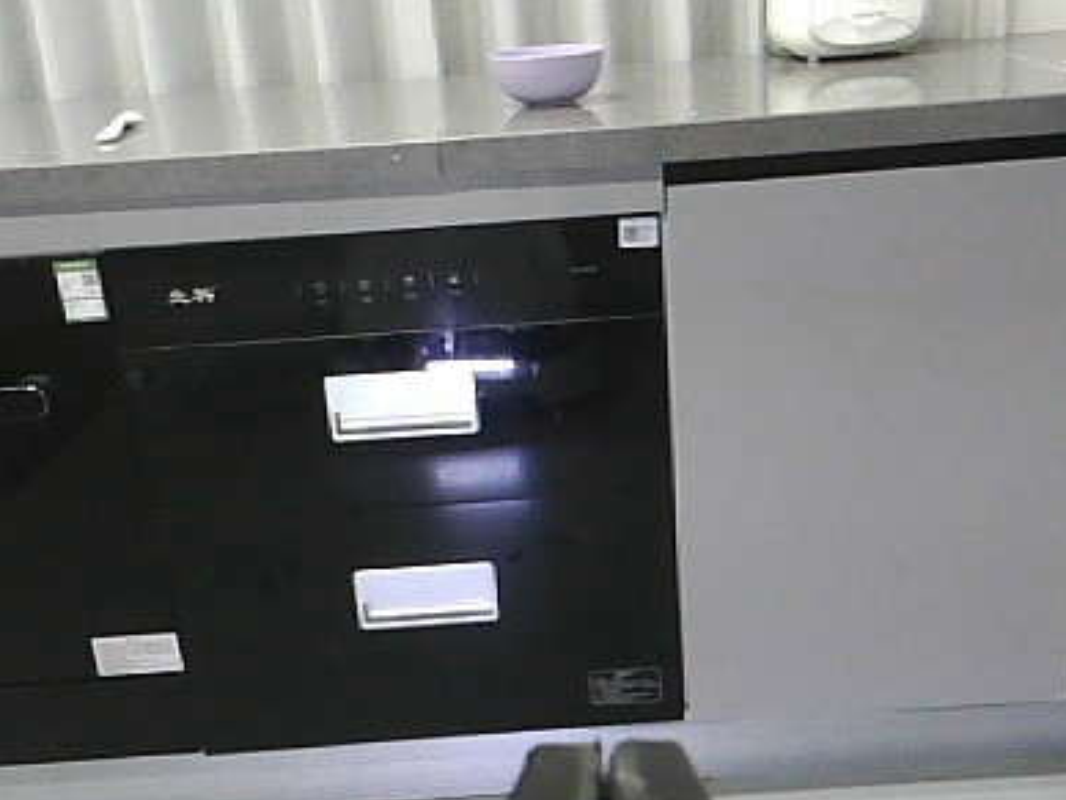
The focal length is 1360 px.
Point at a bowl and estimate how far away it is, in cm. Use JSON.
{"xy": [539, 75], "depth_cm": 148.5}
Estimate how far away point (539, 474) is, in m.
1.515
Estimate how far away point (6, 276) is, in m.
1.411
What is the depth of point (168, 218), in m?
1.390
